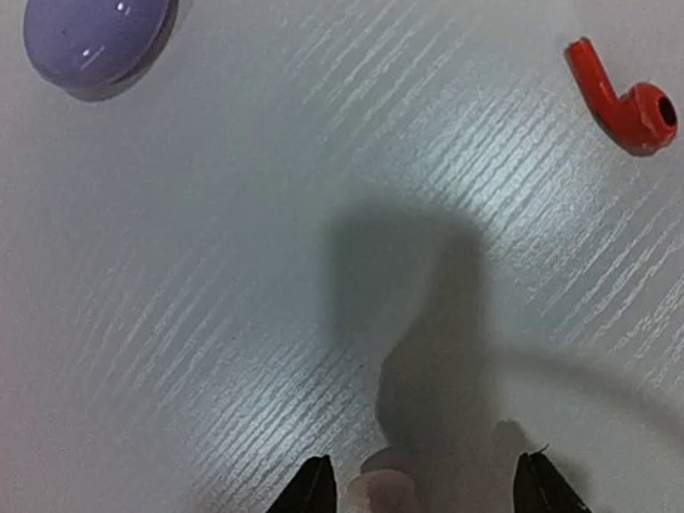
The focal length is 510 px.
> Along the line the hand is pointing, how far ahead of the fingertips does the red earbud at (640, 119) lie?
1.5in
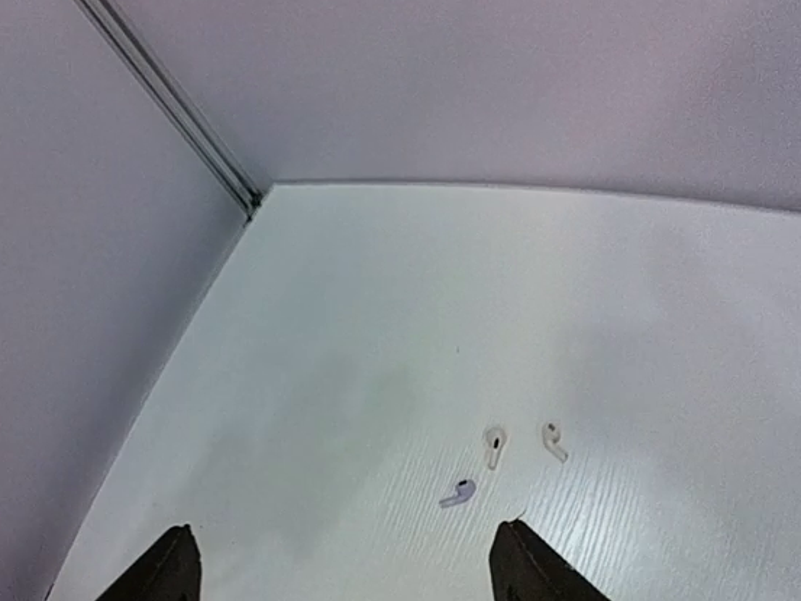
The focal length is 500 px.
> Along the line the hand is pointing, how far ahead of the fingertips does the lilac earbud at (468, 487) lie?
7.8in
